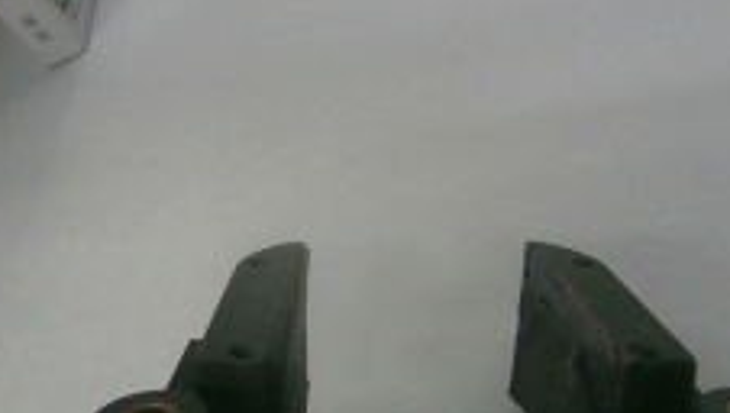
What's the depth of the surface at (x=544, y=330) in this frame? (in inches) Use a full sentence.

The range from the camera to the surface at (x=544, y=330) is 3.4 in.

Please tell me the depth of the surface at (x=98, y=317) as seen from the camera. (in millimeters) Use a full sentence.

The z-distance from the camera to the surface at (x=98, y=317) is 168 mm.

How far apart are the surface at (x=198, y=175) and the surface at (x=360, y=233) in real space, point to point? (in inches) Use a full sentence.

The actual distance between the surface at (x=198, y=175) and the surface at (x=360, y=233) is close to 2.1 in.

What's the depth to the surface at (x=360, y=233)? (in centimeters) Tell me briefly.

The depth of the surface at (x=360, y=233) is 14.9 cm.

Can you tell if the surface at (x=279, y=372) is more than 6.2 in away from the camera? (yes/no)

No.

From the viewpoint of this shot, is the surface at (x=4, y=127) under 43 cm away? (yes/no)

Yes.

